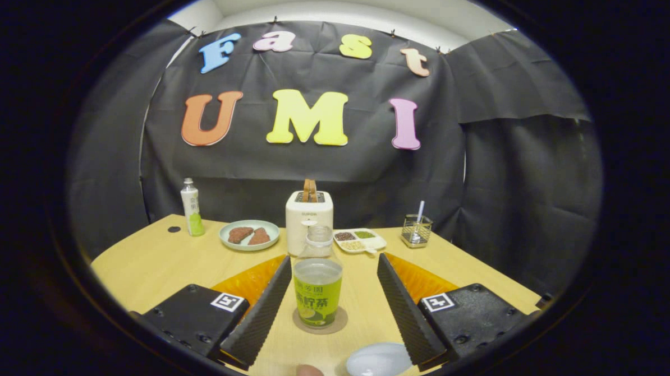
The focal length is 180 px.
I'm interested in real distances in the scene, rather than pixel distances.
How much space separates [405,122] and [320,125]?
16.52 inches

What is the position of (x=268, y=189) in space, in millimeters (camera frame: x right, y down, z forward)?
(-273, 8, 709)

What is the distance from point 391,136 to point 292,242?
0.665m

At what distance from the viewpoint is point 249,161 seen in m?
0.684

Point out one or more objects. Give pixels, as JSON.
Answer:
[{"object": "coaster", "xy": [320, 329]}]

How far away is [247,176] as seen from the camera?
2.251ft

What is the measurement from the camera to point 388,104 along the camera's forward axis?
76.8cm

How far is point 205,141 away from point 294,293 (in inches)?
30.01

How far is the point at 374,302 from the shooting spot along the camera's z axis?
0.283 m

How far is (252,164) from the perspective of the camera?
0.687m

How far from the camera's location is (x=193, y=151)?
613mm

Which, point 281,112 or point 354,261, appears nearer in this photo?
point 354,261

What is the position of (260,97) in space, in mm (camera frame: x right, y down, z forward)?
(-339, -465, 666)

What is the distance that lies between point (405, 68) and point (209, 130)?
1.109 meters

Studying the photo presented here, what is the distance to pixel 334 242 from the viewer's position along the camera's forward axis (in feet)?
1.871

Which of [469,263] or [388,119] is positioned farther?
[388,119]

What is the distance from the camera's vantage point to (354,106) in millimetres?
750
